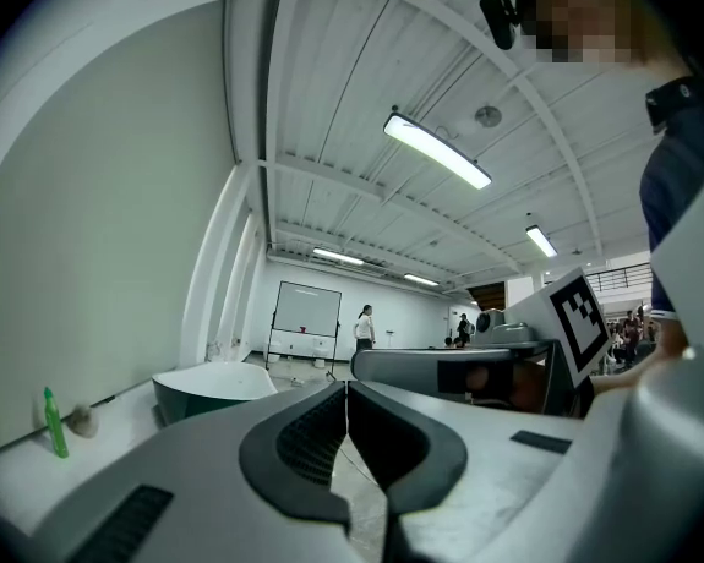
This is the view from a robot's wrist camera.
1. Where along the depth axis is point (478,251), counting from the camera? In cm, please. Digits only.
361.8
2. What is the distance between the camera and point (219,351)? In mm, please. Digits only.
2024
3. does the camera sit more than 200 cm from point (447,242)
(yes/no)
Yes
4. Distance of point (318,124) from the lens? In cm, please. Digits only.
159.0
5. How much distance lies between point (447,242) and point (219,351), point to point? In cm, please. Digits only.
431.7
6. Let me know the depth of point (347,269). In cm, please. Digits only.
467.8
